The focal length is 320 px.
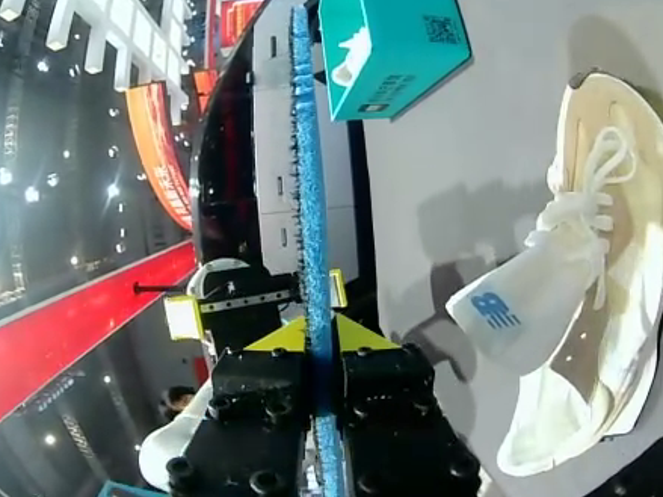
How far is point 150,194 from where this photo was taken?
20.018ft

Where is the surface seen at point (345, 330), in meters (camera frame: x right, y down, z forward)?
(0.005, 0.028, 0.106)

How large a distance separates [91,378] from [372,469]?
6579mm

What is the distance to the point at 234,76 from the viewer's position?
7.618 ft

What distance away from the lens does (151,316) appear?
581.5 cm

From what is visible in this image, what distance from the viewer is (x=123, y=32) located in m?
4.733

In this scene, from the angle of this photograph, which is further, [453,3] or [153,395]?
[153,395]

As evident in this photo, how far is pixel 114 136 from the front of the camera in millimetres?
5176

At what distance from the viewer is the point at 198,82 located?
5761 millimetres

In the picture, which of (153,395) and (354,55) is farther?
(153,395)

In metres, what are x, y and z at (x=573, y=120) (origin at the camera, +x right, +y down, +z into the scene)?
(0.163, -0.077, 0.155)

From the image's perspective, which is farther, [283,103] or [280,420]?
[283,103]

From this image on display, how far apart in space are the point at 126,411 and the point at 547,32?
7.423 meters

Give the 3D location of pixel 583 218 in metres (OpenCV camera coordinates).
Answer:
(0.145, -0.011, 0.141)

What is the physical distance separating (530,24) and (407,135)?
1.327 feet

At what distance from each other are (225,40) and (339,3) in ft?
21.781

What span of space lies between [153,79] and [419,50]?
24.810 ft

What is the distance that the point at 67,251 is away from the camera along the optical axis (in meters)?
4.271

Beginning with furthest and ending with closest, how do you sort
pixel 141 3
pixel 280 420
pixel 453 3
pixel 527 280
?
pixel 141 3 → pixel 453 3 → pixel 527 280 → pixel 280 420

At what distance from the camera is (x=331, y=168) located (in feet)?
8.338

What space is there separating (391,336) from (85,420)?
6.265 m

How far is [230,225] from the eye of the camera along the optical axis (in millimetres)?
2602

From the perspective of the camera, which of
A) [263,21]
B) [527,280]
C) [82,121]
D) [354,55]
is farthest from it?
[82,121]
